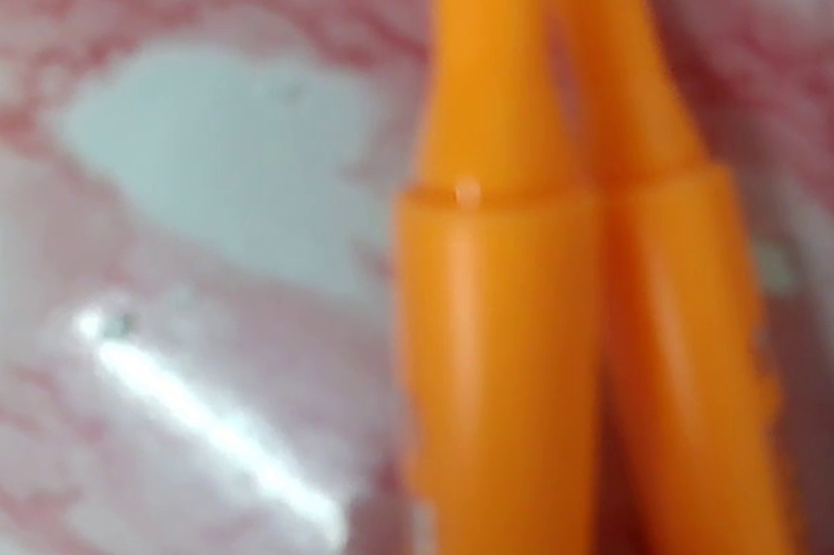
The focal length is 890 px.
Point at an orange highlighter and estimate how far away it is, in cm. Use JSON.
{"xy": [497, 226], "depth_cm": 5.9}
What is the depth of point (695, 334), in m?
0.07
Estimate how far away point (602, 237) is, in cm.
7.4
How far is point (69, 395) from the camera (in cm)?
9.6
